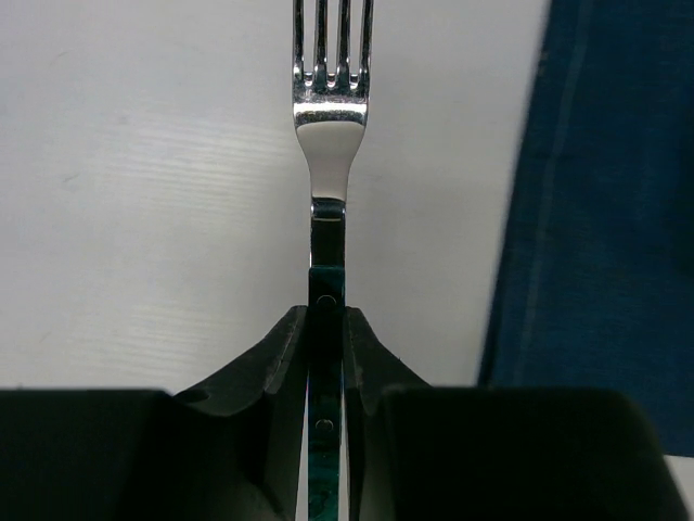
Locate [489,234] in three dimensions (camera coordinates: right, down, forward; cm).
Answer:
(8.4, -1.9, 24.3)

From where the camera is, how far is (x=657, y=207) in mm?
251

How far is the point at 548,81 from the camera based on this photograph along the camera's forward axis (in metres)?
0.23

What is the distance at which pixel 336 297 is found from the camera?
133mm

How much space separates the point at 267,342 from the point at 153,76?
0.17 meters

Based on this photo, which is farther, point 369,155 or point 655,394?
point 655,394

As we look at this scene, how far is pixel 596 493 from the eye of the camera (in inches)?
1.15

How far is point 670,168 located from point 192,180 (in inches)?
10.77

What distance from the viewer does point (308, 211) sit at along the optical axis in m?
0.23

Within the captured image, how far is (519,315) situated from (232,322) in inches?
6.51

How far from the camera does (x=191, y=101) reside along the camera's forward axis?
0.21 meters

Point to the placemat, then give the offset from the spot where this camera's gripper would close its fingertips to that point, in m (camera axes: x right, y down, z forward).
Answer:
(606, 217), offset (0.161, -0.046, 0.098)

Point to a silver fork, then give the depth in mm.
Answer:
[329, 130], 131 mm

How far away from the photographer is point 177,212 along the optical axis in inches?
8.58

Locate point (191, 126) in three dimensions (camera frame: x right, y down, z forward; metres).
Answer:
(-0.076, -0.071, 0.212)

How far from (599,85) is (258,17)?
0.618 ft

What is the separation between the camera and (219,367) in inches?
9.21

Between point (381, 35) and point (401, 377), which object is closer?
point (401, 377)
